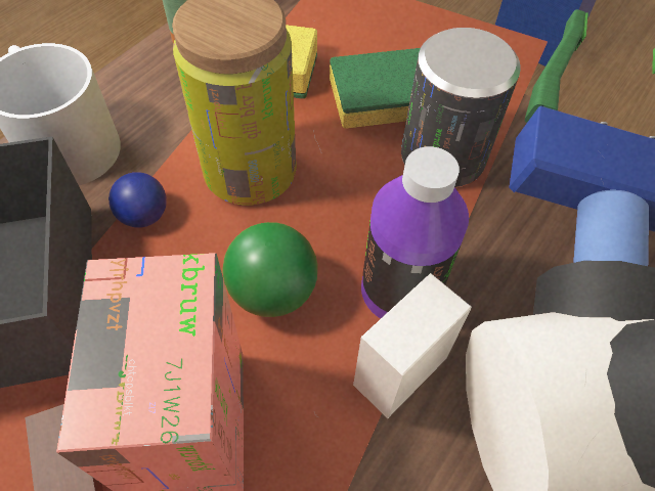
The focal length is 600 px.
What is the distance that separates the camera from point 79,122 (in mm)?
458

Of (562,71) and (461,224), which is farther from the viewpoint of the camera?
(562,71)

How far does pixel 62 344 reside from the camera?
375 mm

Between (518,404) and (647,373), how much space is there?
61 mm

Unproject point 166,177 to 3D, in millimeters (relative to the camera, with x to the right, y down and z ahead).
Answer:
(-136, -58, 508)

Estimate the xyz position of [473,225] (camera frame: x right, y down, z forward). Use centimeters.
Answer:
(11.9, -1.6, 49.0)

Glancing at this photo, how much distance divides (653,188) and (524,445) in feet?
0.62

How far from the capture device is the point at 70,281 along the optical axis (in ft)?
1.31

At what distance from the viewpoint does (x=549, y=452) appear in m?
0.27

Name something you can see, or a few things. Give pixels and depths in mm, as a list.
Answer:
- mug (48, 89): 510 mm
- sponge (374, 86): 536 mm
- ball (137, 199): 448 mm

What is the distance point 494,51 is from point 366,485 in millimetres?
314

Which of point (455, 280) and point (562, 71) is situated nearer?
point (562, 71)

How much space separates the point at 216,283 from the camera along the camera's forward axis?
300mm

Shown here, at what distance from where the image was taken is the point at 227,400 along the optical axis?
1.047 ft

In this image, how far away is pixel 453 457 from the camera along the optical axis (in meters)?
0.39

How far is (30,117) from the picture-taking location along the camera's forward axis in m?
0.43

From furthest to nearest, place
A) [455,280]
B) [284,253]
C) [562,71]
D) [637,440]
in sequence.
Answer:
[455,280]
[562,71]
[284,253]
[637,440]

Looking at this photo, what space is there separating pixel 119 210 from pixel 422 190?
24.1 centimetres
